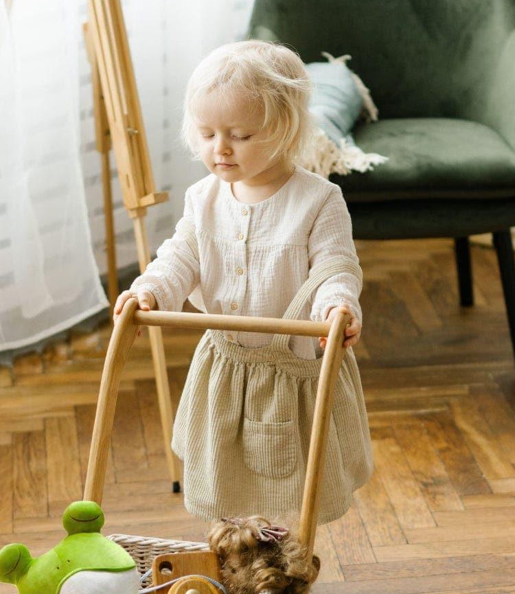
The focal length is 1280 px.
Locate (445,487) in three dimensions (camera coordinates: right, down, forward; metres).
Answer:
(0.34, 0.35, 2.31)

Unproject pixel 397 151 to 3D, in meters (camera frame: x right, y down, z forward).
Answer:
(0.28, -0.29, 2.60)

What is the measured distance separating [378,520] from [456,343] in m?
0.79

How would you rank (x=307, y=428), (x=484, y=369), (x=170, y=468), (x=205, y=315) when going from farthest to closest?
(x=484, y=369) → (x=170, y=468) → (x=307, y=428) → (x=205, y=315)

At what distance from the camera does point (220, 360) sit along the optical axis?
1.79m

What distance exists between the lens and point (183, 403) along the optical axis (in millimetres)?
1841

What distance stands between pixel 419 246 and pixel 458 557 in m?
1.49

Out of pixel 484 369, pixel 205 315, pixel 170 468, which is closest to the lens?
pixel 205 315

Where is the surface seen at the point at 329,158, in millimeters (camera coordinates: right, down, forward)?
(141, -269, 2513)

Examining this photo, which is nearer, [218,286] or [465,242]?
[218,286]

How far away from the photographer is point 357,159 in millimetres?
2531

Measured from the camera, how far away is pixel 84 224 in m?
2.77

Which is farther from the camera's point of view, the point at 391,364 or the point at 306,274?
the point at 391,364

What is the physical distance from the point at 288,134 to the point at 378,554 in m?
0.79

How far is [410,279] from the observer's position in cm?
325

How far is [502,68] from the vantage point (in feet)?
9.04

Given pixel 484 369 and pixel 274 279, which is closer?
pixel 274 279

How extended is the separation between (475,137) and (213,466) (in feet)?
3.97

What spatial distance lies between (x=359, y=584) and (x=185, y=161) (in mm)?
1331

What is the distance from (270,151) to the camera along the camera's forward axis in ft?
5.40

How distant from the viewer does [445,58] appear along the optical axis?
2.91m

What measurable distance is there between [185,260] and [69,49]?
1.12 metres

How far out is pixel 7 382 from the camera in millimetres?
2735
